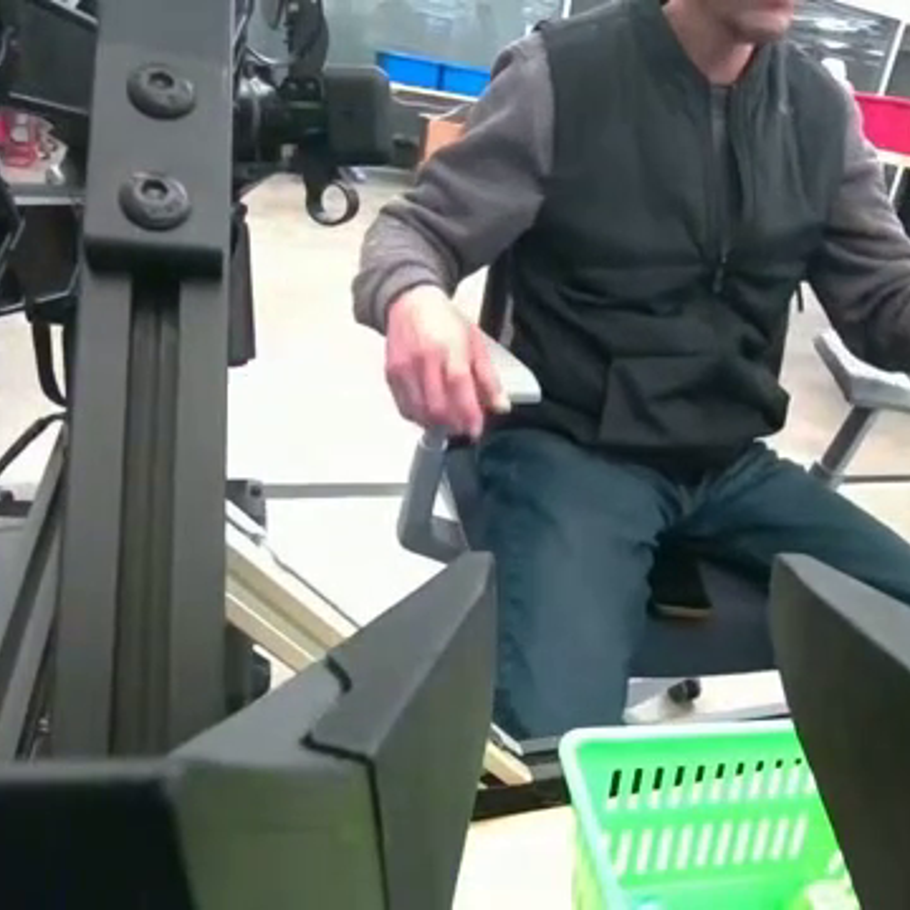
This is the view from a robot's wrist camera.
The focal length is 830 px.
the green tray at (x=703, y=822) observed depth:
28.7 cm
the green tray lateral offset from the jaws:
Right by 3.7 cm
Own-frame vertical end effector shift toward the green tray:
Down
